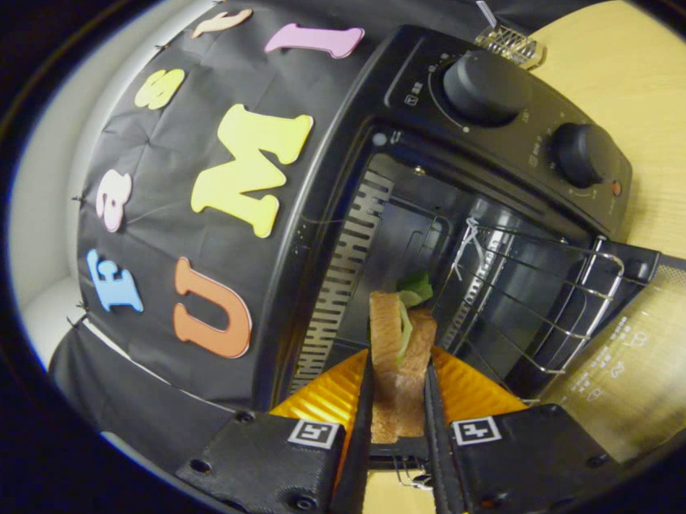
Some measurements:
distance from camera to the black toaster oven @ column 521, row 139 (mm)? The picture puts the black toaster oven @ column 521, row 139 at a depth of 85 millimetres.
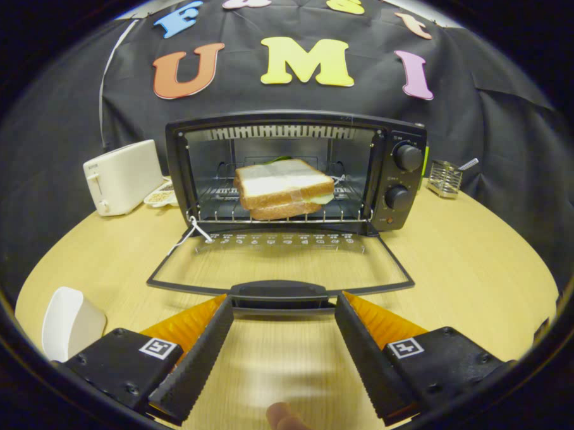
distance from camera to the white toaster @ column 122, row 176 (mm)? The picture puts the white toaster @ column 122, row 176 at a depth of 348 millimetres.
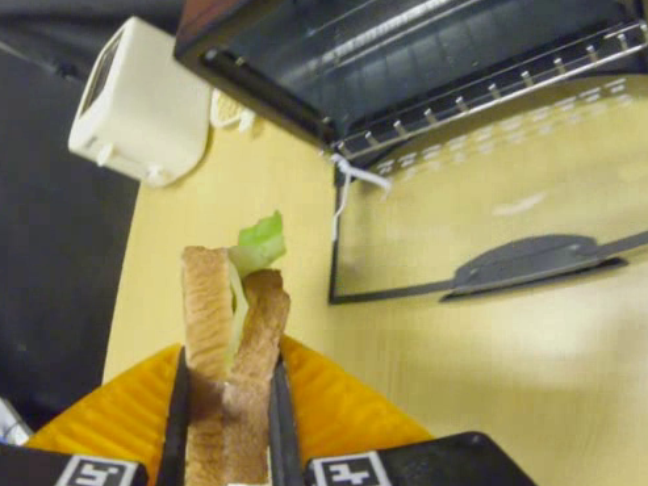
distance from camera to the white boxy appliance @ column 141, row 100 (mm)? The picture puts the white boxy appliance @ column 141, row 100 at a depth of 433 millimetres.
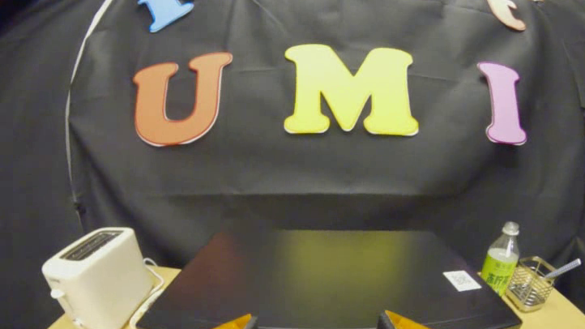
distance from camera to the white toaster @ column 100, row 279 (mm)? The picture puts the white toaster @ column 100, row 279 at a depth of 319 millimetres.
